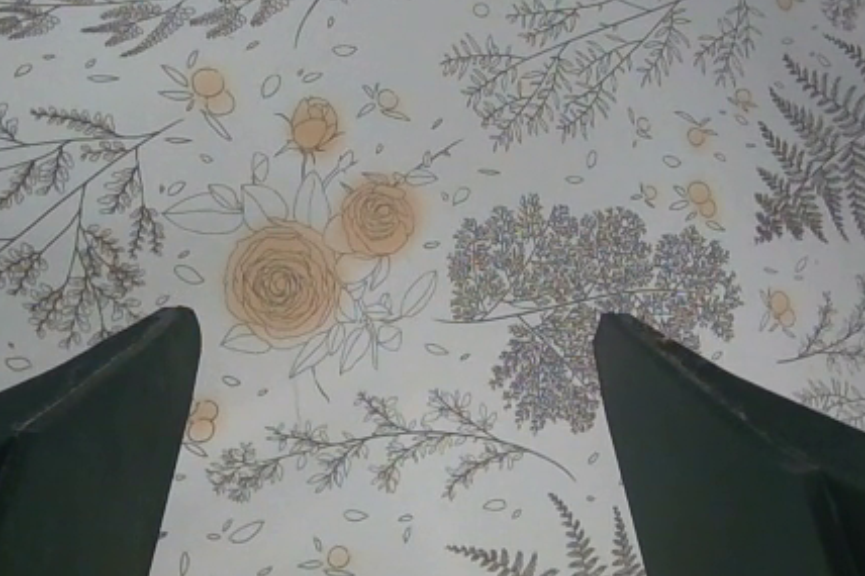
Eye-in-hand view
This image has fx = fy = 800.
If the end effector travels 30 centimeters straight along where it's pointed, does it stop short of the floral cloth at 138,33? Return a boolean.

False

How far laterally do the gripper fingers have to travel to be aligned with the floral cloth at 138,33, in cm?

left 8.7

